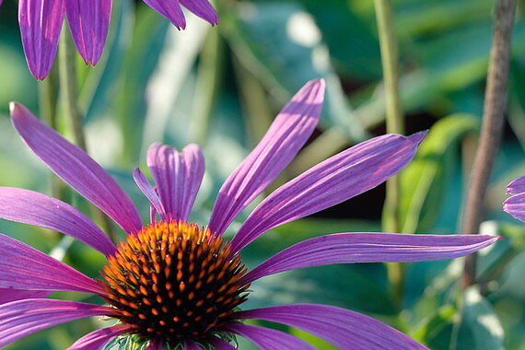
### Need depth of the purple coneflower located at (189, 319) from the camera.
30.4 cm

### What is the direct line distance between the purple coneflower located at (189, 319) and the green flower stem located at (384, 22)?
8.6 cm

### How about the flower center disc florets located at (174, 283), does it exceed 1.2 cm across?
Yes

